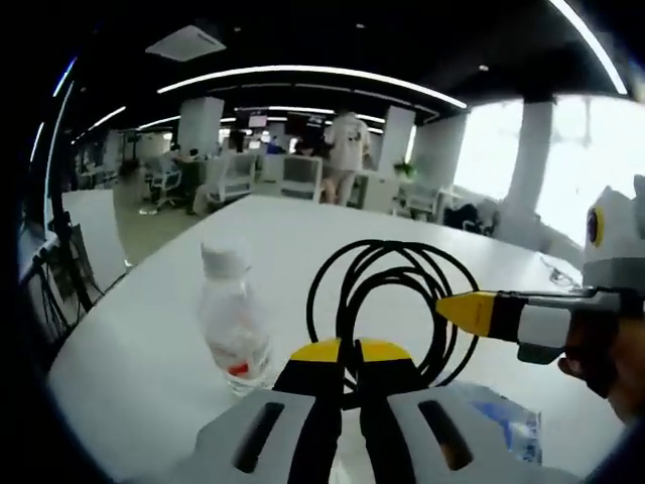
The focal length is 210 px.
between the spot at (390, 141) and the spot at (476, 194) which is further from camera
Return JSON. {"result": "spot at (390, 141)"}
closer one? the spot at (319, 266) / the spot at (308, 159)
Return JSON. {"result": "spot at (319, 266)"}
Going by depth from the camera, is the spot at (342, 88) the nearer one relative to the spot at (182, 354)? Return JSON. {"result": false}
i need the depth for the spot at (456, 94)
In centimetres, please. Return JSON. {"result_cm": 299}
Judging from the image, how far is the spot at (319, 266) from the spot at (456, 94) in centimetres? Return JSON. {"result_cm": 462}
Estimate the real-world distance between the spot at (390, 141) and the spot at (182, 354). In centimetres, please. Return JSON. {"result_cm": 580}
